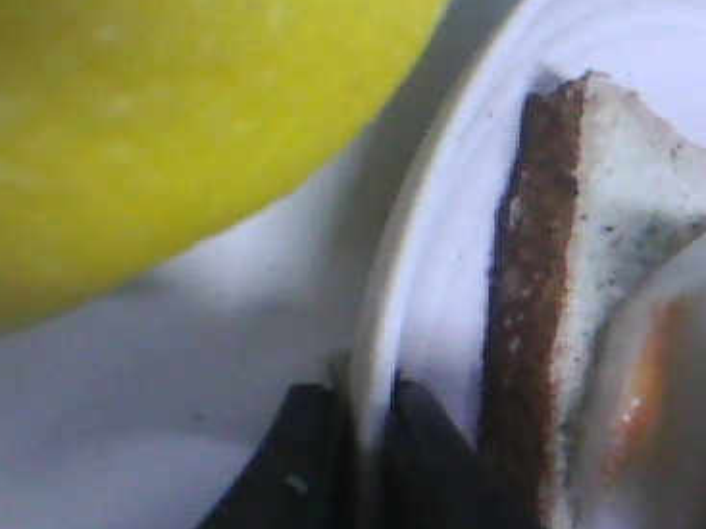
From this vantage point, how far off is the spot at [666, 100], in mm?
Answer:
I'd estimate 182 millimetres.
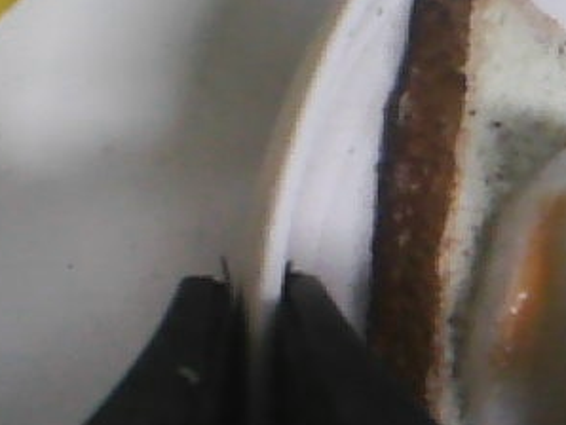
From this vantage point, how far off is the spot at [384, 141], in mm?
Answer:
I'd estimate 151 millimetres.
